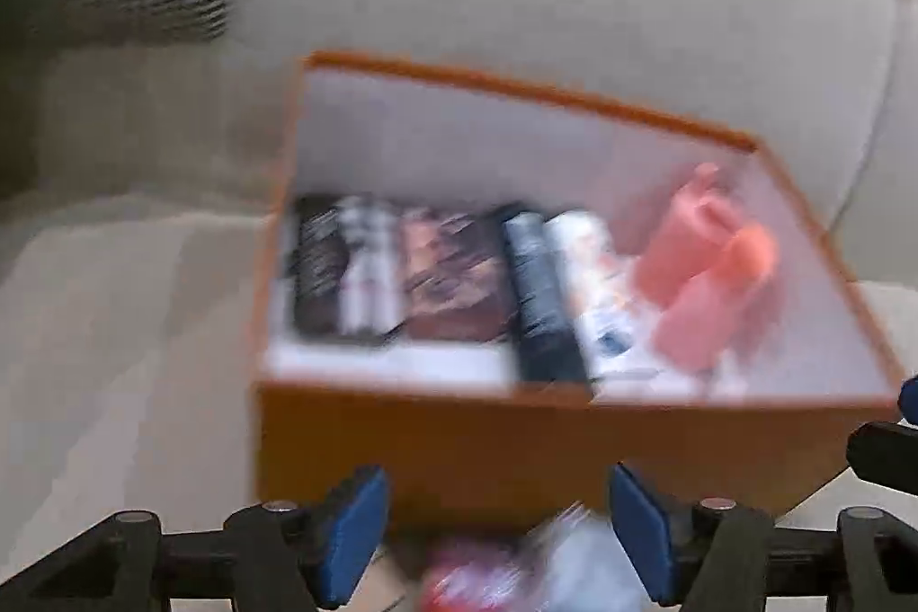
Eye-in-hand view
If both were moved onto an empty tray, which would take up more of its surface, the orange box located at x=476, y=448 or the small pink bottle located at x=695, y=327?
The orange box.
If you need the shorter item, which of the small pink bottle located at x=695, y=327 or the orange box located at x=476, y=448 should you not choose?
The orange box.
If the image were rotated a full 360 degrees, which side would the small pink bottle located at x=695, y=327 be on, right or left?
Right.
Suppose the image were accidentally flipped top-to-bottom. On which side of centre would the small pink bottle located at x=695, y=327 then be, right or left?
Right.
